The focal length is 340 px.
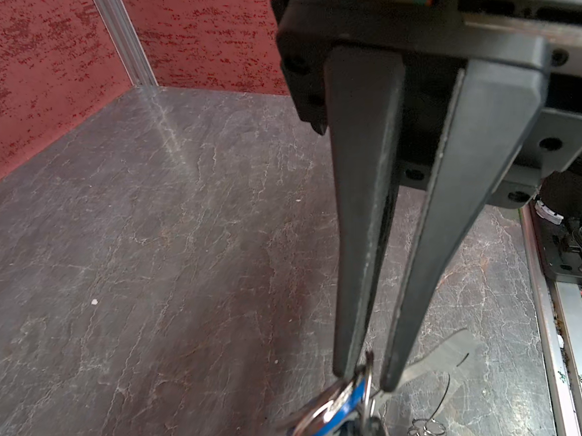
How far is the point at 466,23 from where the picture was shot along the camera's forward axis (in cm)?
8.5

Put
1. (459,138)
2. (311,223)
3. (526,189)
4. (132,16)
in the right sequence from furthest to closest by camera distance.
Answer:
1. (132,16)
2. (311,223)
3. (526,189)
4. (459,138)

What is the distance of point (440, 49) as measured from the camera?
8.4 centimetres

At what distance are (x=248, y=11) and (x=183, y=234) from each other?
0.44 m

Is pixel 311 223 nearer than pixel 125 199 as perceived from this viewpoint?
Yes

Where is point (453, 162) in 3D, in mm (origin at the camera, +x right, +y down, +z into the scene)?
(41, -13, 80)

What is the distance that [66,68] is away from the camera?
69.6 centimetres

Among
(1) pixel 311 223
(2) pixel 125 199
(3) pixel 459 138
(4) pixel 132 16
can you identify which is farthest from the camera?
(4) pixel 132 16

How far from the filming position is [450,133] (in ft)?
0.27

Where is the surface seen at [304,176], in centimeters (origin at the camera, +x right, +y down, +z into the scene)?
(2.3, -5.3, 47.7)

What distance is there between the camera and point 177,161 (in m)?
0.55

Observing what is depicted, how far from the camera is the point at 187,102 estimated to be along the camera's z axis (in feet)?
2.27

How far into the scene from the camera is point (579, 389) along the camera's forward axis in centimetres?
21.7

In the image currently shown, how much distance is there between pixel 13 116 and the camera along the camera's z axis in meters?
0.62

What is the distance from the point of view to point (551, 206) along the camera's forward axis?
1.033 ft

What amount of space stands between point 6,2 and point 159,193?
368 mm

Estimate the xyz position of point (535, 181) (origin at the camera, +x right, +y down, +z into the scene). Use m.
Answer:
(0.090, -0.013, 0.110)

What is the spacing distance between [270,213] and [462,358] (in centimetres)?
26.7

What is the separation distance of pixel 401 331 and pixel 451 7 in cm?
8.1

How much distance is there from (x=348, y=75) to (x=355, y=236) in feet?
0.13

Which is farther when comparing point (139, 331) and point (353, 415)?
point (139, 331)

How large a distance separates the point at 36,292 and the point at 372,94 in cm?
43.0

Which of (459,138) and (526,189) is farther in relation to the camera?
(526,189)
